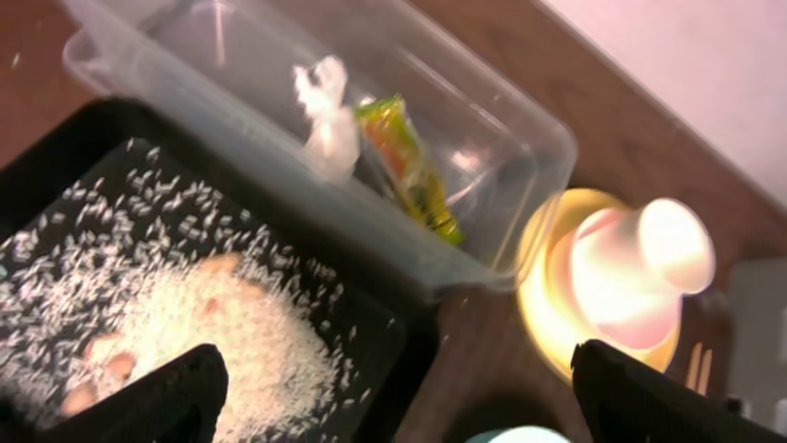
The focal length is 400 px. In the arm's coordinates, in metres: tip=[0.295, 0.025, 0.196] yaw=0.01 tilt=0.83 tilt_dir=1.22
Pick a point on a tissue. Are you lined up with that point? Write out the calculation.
Tissue: at (326, 111)
Spot straight below the gripper: (288, 354)
Error right in the image: about 0.009 m
Error up in the image: about 0.171 m
Image right, in the arm's axes = (cos(yaw), sin(yaw)) = (cos(0.01), sin(0.01)) = (1.000, 0.010)
Image up, in the arm's axes = (-sin(yaw), cos(yaw)) = (-0.010, 1.000)
Move = error right * image right + error up * image up = 0.009 * (1.000, 0.010) + 0.171 * (-0.010, 1.000) = (0.007, 0.171) m
New position = tip + move = (0.295, 0.025) + (0.007, 0.171) = (0.302, 0.196) m
Length of the move = sqrt(0.007^2 + 0.171^2) = 0.171 m
Lined up (within 0.02 m)? 0.171 >= 0.02, so no
